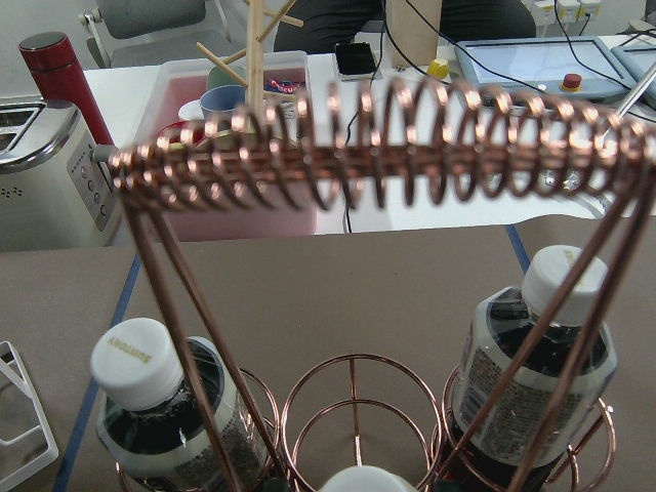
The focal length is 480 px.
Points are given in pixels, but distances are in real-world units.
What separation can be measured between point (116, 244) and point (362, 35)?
878 millimetres

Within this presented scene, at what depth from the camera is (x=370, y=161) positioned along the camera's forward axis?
0.076 meters

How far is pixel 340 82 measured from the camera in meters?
0.973

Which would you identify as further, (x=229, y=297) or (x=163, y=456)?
(x=229, y=297)

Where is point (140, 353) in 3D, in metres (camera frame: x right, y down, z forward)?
(-0.070, 0.039, 0.177)

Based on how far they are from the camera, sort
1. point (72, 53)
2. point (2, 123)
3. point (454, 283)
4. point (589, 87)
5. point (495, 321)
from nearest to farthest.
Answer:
point (495, 321) → point (454, 283) → point (2, 123) → point (72, 53) → point (589, 87)

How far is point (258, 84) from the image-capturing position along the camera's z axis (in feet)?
2.167

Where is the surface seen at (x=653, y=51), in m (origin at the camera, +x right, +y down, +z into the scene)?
(0.655, -0.397, 0.953)

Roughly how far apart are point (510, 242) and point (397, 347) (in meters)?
0.180

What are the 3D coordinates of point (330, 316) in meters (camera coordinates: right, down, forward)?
(0.002, 0.063, 0.445)

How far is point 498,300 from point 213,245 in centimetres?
36.2

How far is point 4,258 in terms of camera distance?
0.522 m

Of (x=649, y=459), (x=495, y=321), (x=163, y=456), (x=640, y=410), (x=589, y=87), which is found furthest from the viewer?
(x=589, y=87)

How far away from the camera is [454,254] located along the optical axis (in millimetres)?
490

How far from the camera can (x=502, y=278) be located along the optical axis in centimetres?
46.5

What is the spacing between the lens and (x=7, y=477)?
1.131 feet

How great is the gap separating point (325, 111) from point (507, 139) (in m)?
0.855

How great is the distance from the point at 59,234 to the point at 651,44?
1150mm

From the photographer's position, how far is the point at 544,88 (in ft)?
2.808

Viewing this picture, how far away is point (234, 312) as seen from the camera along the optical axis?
1.491 feet

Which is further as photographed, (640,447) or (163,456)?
(640,447)

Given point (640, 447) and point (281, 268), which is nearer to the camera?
point (640, 447)

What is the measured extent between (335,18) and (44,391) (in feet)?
3.457
